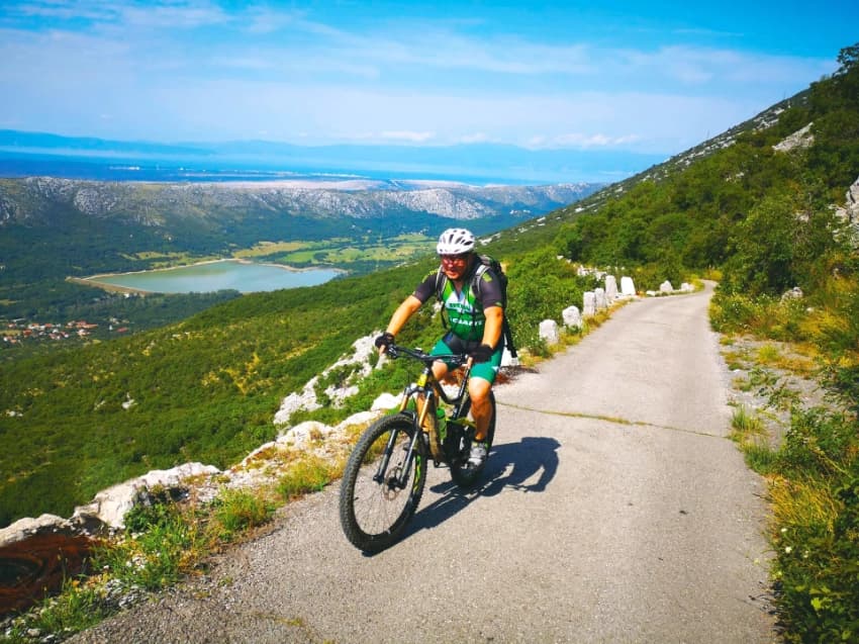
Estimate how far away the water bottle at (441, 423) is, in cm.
466.6
